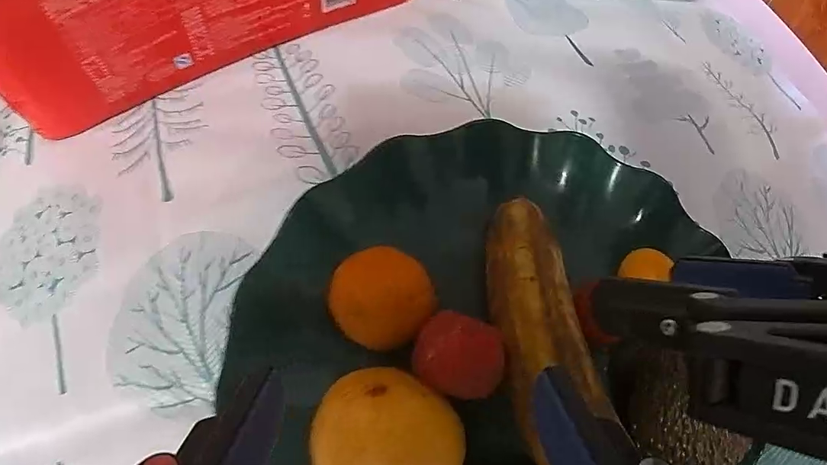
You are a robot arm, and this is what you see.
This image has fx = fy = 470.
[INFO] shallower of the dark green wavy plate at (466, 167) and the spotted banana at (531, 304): spotted banana
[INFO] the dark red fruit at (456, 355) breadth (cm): 3.3
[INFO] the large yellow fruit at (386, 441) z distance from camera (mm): 136
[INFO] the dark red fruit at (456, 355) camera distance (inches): 6.0
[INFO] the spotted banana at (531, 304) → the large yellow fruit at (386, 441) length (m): 0.071
